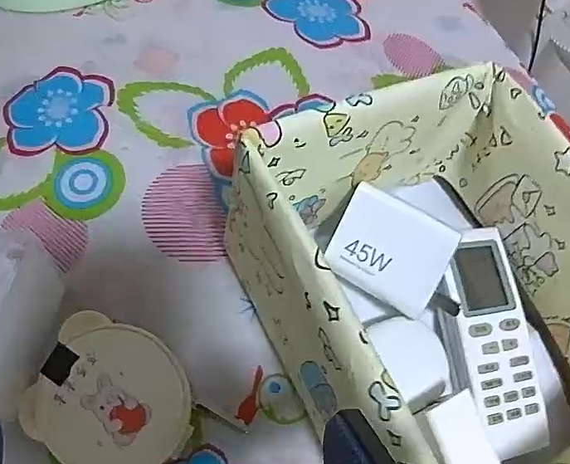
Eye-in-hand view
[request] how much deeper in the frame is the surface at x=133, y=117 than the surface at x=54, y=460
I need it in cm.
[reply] 10.6
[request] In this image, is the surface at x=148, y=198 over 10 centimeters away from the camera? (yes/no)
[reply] Yes.
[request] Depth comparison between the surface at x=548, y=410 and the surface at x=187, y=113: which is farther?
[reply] surface at x=187, y=113
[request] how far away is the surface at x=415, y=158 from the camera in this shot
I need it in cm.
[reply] 26.6
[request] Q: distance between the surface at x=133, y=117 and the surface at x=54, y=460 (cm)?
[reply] 21.1
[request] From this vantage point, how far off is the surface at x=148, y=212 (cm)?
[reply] 27.8
